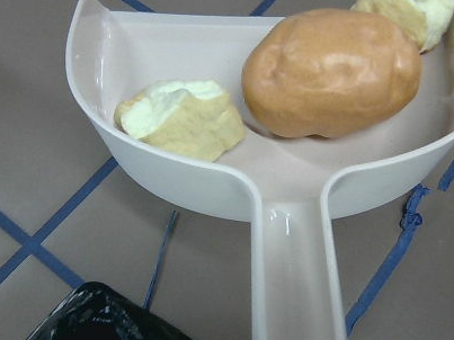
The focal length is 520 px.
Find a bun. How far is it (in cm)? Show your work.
Pixel: (332, 72)
Endpoints: (242, 73), (420, 73)
Apparent size = 420 - 242 = 178 px
Actual size: about 7.8 cm
Depth = focal length * actual size / apparent size = 520 * 7.8 / 178 = 22.8 cm
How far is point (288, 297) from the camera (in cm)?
16.1
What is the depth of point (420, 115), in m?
0.241
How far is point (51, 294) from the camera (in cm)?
40.5
